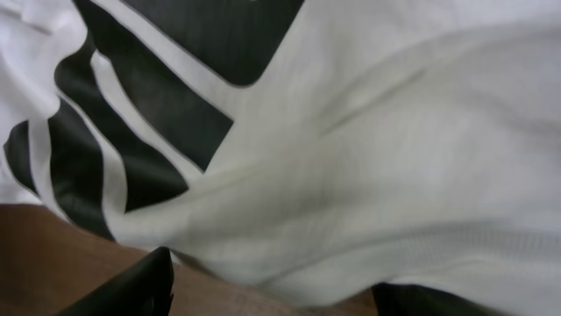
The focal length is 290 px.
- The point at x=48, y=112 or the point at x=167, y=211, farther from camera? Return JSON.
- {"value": "point at x=48, y=112"}
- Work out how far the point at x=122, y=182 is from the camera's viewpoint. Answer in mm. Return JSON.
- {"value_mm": 100}
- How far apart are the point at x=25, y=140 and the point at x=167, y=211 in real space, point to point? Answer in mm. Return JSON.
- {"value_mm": 89}
